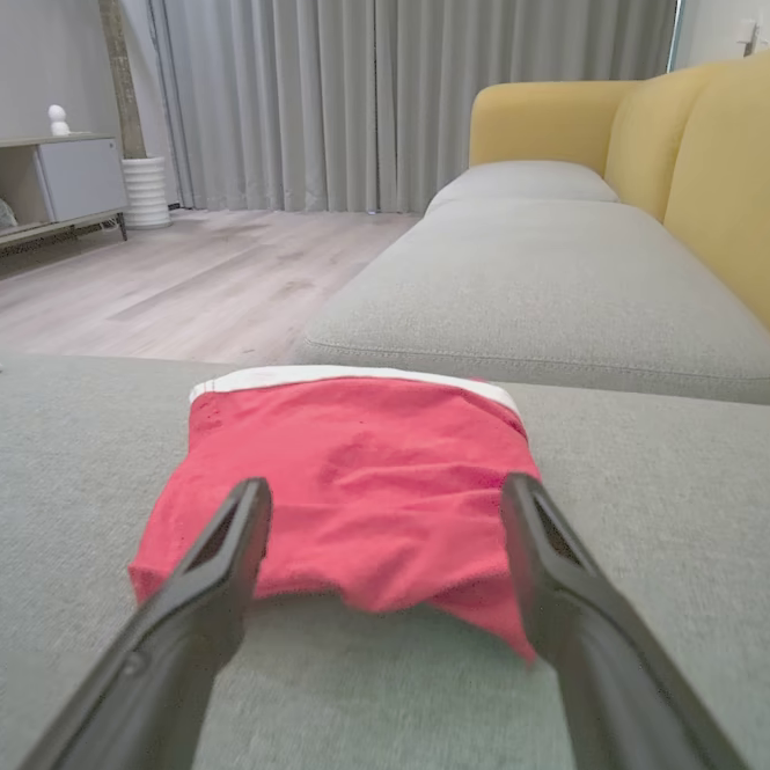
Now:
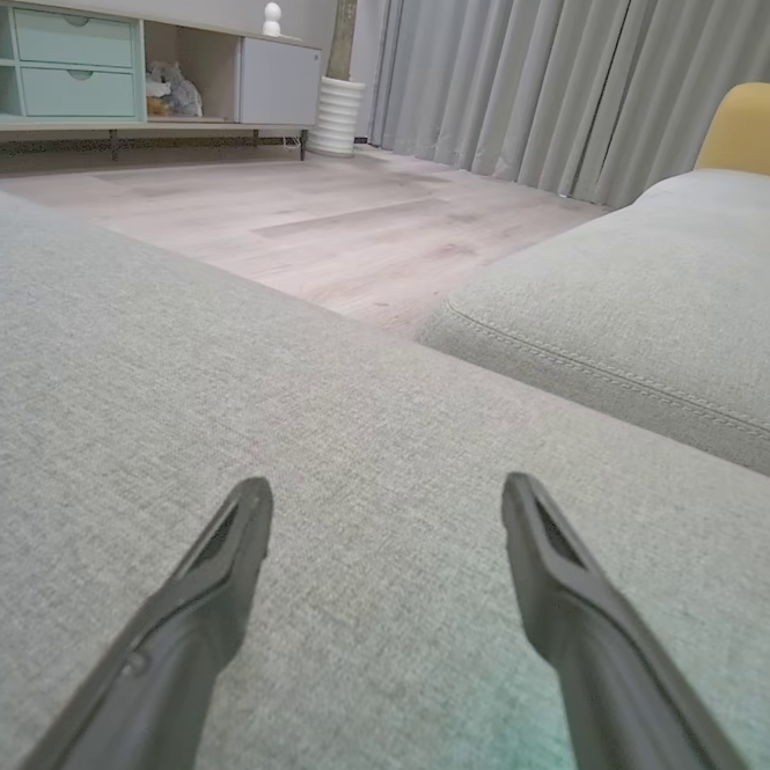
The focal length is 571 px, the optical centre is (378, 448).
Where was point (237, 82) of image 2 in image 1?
[43, 186]
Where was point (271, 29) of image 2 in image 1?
[60, 129]
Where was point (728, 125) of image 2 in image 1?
[484, 125]
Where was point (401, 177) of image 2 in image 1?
[223, 233]
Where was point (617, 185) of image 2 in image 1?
[415, 192]
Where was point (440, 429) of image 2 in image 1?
hidden
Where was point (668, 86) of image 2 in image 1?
[428, 99]
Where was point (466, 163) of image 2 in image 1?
[278, 204]
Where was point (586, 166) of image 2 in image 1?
[383, 181]
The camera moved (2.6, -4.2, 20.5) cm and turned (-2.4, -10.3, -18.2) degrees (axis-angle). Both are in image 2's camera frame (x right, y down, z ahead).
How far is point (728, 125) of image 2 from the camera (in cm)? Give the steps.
Same point in image 1: (484, 125)
Lens distortion: too large to triangulate
Depth by eye ≈ 211.1 cm
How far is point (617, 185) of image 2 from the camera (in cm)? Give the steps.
Same point in image 1: (415, 192)
Lens distortion: small
Without the rotation = (415, 192) rotated by (2.4, 10.3, 18.2) degrees = (609, 194)
Shift in y = 194 - 185 = 9 px, too small to triangulate
Depth by eye ≈ 303.8 cm
